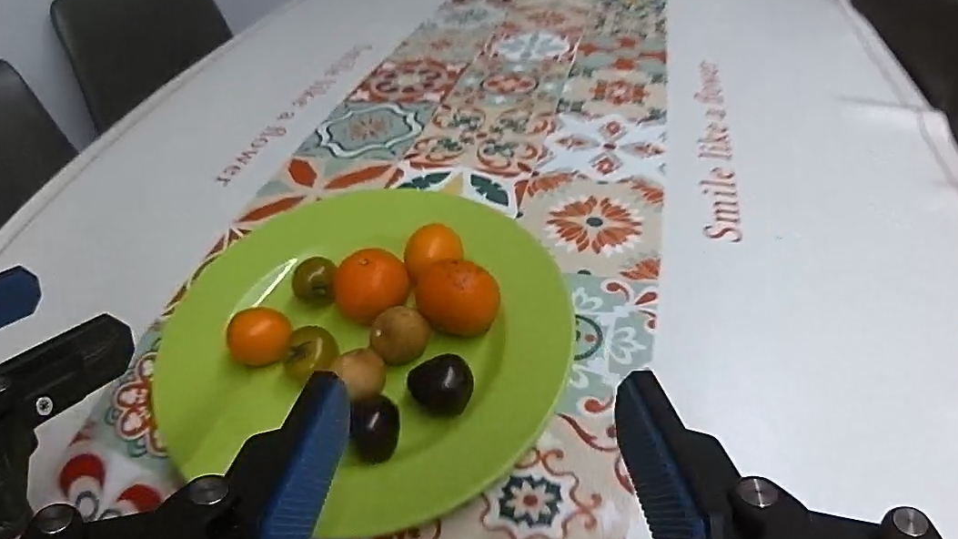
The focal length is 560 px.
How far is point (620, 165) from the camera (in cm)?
38.8
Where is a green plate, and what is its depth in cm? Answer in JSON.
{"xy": [213, 401], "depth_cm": 24.7}
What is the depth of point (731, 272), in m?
0.30
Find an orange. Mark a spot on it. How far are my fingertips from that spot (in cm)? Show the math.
Where the fingertips would meet: at (487, 384), depth: about 12.9 cm
Orange: at (456, 295), depth: about 25.7 cm
Ahead = object depth - fingertip depth = 25.7 - 12.9 = 12.8 cm
Right of the fingertips: about -1.3 cm
Down from the fingertips: about -0.6 cm
Distance = sqrt(ahead^2 + right^2 + down^2) = sqrt(12.8^2 + (-1.3)^2 + (-0.6)^2) = 12.9 cm
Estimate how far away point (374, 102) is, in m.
0.49
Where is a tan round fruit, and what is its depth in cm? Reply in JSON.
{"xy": [400, 332], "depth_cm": 25.5}
